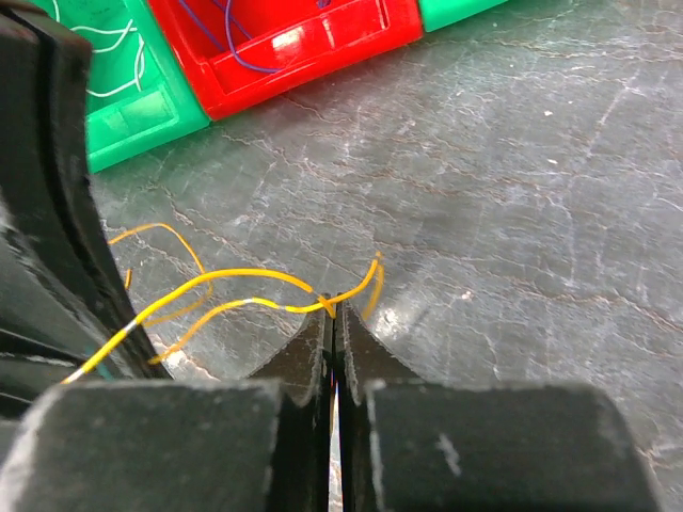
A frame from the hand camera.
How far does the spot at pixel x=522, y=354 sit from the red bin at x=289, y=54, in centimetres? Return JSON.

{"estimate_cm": 17.5}

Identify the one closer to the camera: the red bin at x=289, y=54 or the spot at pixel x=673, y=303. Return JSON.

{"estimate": "spot at pixel x=673, y=303"}

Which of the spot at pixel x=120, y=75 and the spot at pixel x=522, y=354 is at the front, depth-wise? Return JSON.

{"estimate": "spot at pixel x=522, y=354"}

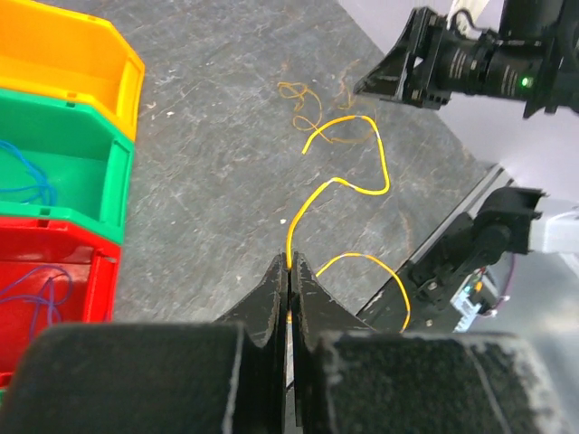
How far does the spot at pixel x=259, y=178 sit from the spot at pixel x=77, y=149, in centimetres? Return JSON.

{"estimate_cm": 20.9}

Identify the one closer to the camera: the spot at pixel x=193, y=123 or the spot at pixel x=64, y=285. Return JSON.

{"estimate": "spot at pixel x=64, y=285"}

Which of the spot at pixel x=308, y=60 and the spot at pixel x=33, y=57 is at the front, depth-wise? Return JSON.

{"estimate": "spot at pixel x=33, y=57"}

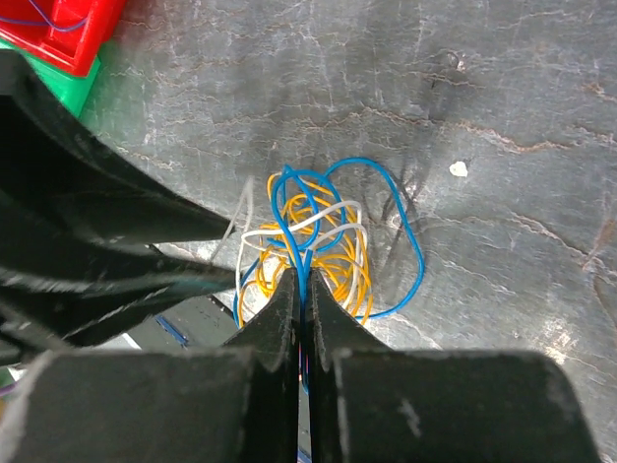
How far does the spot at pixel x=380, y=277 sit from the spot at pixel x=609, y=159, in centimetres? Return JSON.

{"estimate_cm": 10.0}

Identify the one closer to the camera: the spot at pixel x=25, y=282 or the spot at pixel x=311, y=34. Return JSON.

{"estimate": "spot at pixel x=25, y=282"}

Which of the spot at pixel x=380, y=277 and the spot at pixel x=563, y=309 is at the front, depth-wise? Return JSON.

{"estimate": "spot at pixel x=563, y=309"}

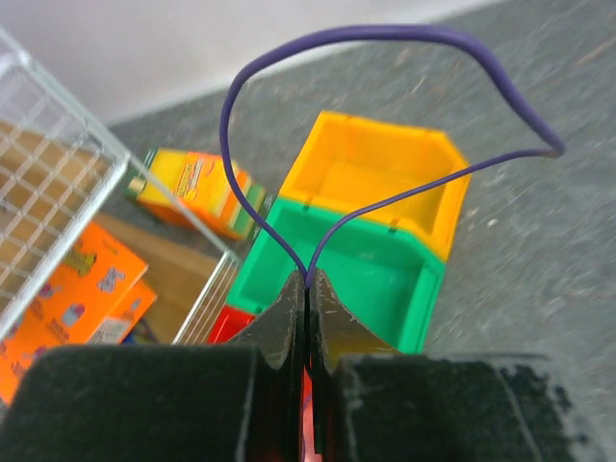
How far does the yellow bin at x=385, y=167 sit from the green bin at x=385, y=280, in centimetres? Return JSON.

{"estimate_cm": 14.0}

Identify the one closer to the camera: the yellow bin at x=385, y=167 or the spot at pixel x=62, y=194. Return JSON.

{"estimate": "spot at pixel x=62, y=194"}

